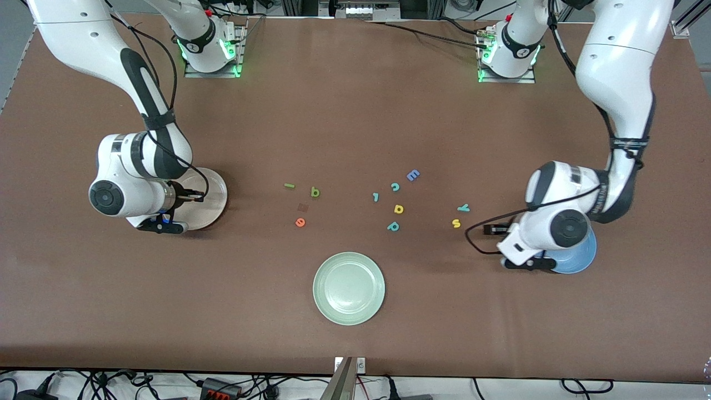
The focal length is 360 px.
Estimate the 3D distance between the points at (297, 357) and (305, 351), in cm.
2.5
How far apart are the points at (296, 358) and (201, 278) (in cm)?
35.4
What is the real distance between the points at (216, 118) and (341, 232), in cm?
57.6
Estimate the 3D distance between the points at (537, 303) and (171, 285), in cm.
103.5
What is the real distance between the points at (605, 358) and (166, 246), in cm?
126.5
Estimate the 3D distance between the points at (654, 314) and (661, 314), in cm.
2.0
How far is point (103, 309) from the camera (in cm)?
101.1
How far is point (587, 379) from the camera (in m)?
0.960
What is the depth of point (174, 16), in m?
1.050
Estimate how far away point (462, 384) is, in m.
0.956
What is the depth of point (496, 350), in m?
0.978
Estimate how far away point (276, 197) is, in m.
1.122
